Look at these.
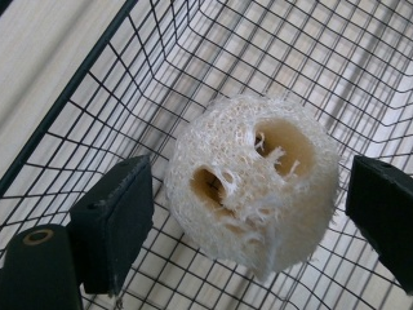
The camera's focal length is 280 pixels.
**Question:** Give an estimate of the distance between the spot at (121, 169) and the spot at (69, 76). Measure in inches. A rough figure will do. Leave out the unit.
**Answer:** 5

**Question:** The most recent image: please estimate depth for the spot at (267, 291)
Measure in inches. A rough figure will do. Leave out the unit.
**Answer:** 7

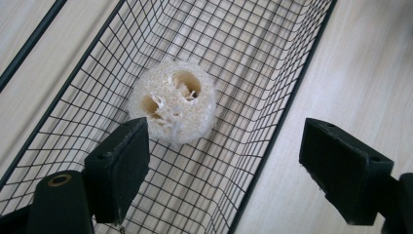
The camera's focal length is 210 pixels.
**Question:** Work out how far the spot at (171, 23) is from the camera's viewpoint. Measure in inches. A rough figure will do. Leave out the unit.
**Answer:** 9

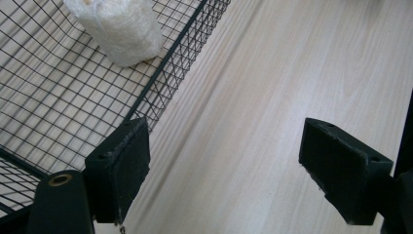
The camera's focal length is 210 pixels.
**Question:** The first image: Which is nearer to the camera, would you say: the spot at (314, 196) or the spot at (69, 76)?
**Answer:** spot at (314, 196)

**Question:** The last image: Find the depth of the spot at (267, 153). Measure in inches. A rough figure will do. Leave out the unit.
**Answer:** 9

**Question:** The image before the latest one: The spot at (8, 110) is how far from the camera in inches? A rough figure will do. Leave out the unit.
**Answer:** 8

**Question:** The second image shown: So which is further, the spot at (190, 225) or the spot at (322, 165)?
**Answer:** spot at (190, 225)

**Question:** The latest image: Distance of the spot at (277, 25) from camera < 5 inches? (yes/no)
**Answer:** no

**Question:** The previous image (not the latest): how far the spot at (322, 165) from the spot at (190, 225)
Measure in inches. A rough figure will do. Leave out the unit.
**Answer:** 7

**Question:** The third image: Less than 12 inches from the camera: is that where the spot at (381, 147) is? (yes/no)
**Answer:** yes

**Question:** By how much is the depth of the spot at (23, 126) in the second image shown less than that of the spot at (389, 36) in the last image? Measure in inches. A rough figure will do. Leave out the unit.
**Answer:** 2

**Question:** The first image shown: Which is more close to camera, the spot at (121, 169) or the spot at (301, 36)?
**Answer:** spot at (121, 169)

